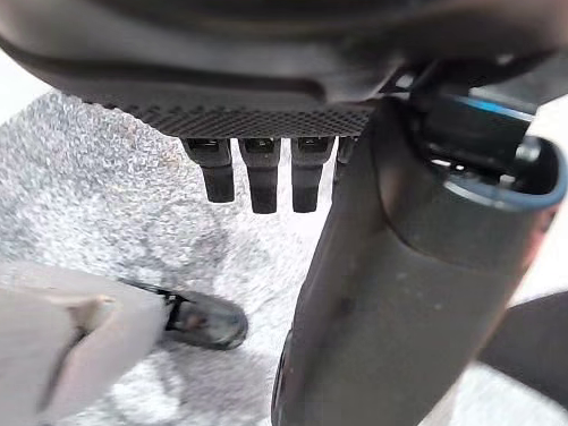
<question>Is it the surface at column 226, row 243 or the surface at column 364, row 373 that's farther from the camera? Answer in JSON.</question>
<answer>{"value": "surface at column 226, row 243"}</answer>
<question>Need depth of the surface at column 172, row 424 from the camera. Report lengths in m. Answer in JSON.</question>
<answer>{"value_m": 0.41}</answer>
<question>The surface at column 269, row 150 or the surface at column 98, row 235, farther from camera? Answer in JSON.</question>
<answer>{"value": "surface at column 98, row 235"}</answer>
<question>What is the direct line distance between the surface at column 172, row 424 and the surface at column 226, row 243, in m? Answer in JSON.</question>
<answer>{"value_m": 0.24}</answer>
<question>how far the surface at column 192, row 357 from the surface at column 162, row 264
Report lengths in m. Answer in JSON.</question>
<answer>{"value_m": 0.13}</answer>
